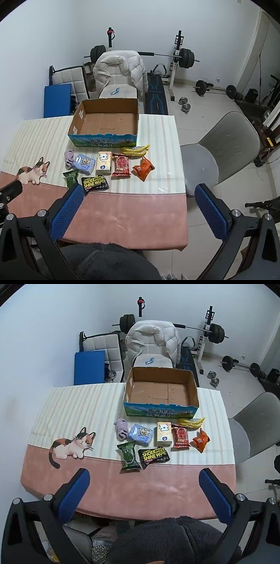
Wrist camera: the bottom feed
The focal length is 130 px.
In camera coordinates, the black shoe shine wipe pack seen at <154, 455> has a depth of 53.3 centimetres.
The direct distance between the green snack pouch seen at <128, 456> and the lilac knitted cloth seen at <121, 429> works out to 12.9 centimetres.
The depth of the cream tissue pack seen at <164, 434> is 55.5 centimetres.
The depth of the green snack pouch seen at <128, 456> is 52.7 centimetres.
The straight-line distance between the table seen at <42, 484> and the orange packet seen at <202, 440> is 83.0 centimetres.
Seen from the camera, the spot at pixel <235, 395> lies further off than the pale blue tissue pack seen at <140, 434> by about 105.5 centimetres.
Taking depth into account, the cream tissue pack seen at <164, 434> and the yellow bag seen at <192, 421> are 15.7 centimetres apart.
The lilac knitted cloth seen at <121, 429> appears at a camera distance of 58.2 centimetres.
